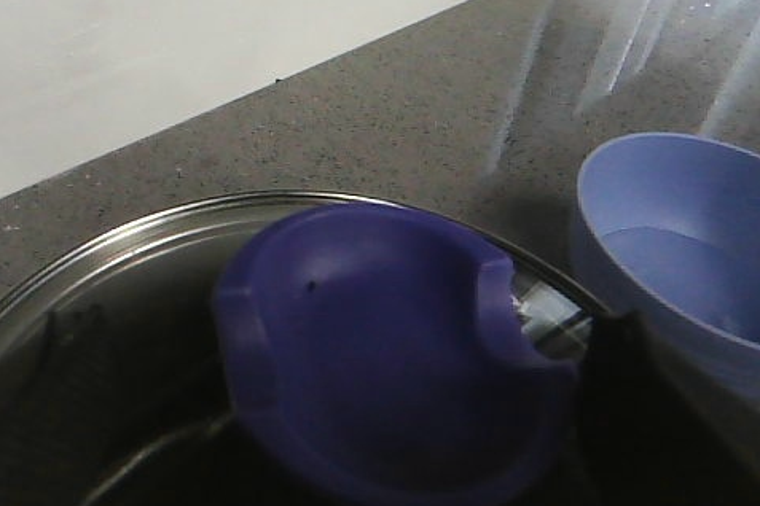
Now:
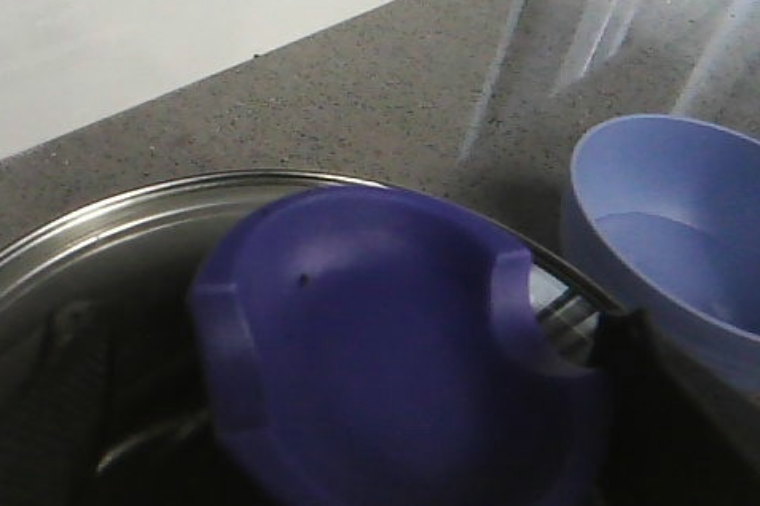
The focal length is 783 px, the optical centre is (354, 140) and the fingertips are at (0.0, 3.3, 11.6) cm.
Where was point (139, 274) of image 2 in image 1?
[163, 284]
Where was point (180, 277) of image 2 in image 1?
[203, 287]
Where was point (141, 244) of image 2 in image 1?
[171, 258]
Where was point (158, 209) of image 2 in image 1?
[187, 227]
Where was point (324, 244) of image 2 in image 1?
[329, 255]
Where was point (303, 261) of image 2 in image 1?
[311, 270]
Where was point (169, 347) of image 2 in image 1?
[191, 351]
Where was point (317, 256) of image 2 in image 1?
[324, 266]
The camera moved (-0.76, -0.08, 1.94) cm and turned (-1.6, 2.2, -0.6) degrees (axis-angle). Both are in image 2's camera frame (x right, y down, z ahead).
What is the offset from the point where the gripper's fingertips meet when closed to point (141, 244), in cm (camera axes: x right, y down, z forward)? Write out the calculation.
Same point in image 1: (171, 258)
Lens distortion: small
Corrected for the turn = (171, 258) rotated by (1.6, -2.2, 0.6) degrees = (139, 235)
Disparity in y = 235 − 244 = -9 px, too small to triangulate
Depth by eye ≈ 18.8 cm
Right of the camera = (x − centre x) × depth ÷ focal length = (141 − 354) × 18.8 ÷ 783 = -5.1 cm
Down from the camera = (y − centre y) × depth ÷ focal length = (244 − 140) × 18.8 ÷ 783 = 2.5 cm
Offset = (right, down, depth) − fingertips = (-5.1, 2.5, 18.8) − (0.0, 3.3, 11.6) = (-5.1, -0.8, 7.2) cm
If I closed now, would that point be between the fingertips? no
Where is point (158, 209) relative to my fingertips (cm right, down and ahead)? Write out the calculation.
Same point in image 1: (187, 227)
Lens distortion: small, but there's too little parallax to triangulate reliably
Depth by eye ≈ 19.2 cm
Right of the camera = (x − centre x) × depth ÷ focal length = (158 − 354) × 19.2 ÷ 783 = -4.8 cm
Down from the camera = (y − centre y) × depth ÷ focal length = (209 − 140) × 19.2 ÷ 783 = 1.7 cm
Offset = (right, down, depth) − fingertips = (-4.8, 1.7, 19.2) − (0.0, 3.3, 11.6) = (-4.8, -1.6, 7.6) cm
If I closed now, would that point be between the fingertips? no
